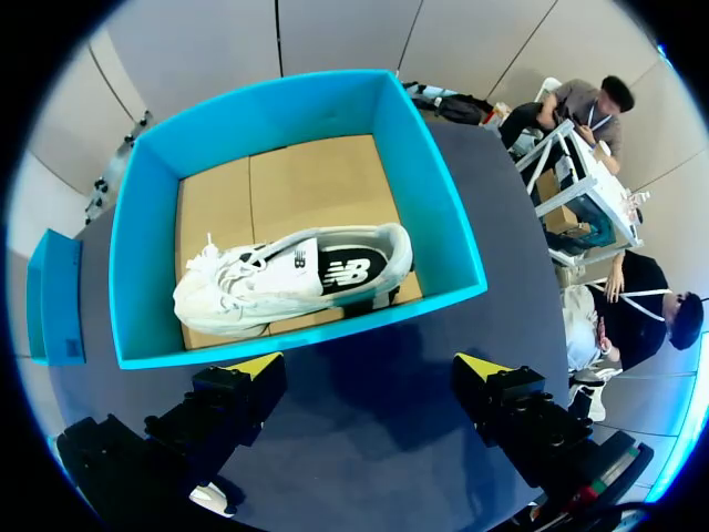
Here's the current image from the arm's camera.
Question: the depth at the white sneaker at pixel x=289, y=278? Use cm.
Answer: 19.3 centimeters

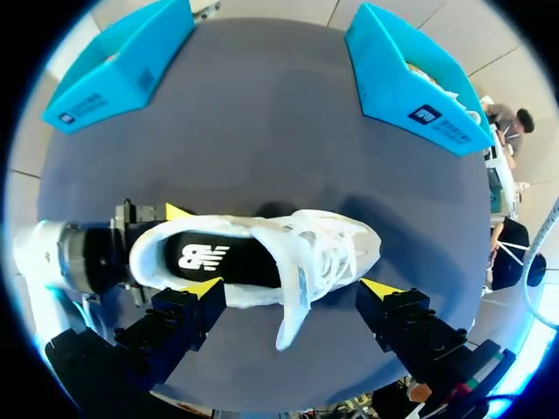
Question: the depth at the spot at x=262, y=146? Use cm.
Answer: 25.3 centimeters

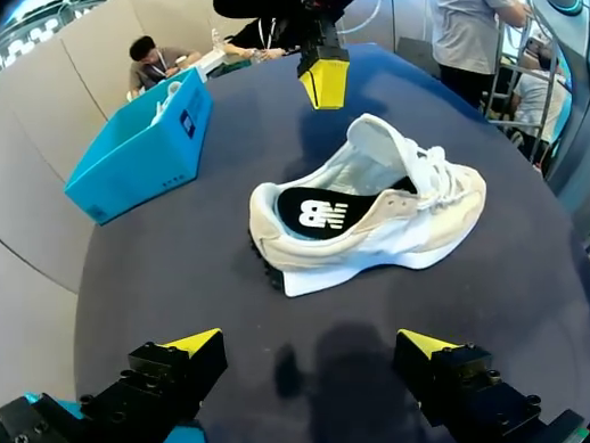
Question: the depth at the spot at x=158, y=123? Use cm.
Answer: 32.3 centimeters

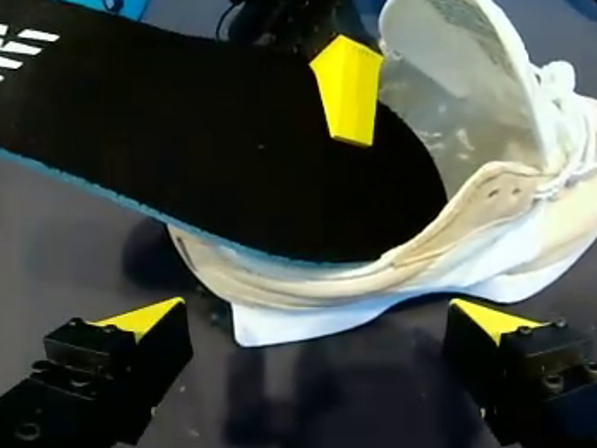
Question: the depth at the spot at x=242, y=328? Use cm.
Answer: 18.3 centimeters

